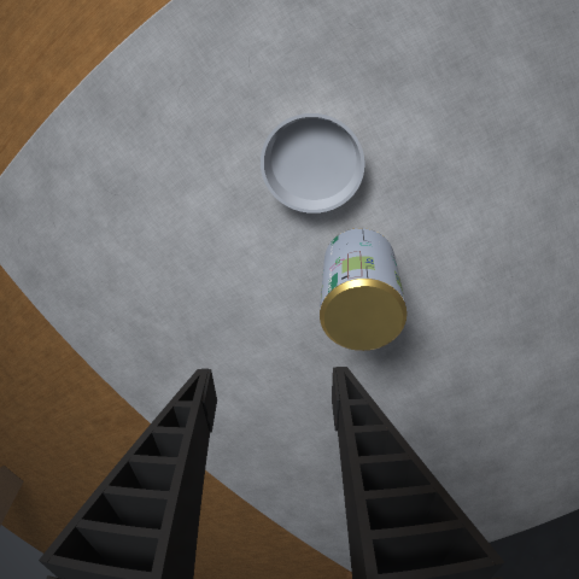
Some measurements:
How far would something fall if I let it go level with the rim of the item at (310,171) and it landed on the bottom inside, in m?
~0.017 m

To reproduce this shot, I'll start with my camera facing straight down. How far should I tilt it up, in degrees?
~32 deg

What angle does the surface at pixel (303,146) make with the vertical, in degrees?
~90 deg

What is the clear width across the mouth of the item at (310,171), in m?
~0.089 m

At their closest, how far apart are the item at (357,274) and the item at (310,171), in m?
~0.032 m

